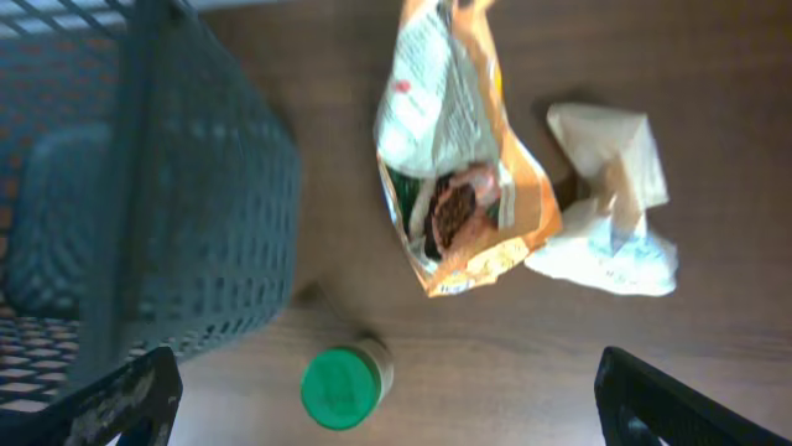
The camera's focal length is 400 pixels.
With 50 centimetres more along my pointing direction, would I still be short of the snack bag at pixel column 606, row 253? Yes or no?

No.

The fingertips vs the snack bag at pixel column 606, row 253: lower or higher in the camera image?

Lower.

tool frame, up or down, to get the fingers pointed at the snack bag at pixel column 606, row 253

Down.

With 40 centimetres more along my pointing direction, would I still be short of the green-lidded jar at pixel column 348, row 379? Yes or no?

No.

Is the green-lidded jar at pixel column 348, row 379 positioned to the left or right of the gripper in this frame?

Left.

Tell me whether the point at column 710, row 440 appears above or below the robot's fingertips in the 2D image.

Below.

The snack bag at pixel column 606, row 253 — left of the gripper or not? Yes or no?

No.

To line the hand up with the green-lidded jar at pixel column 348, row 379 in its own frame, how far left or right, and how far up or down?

Left: 3.8 centimetres, then down: 18.6 centimetres.

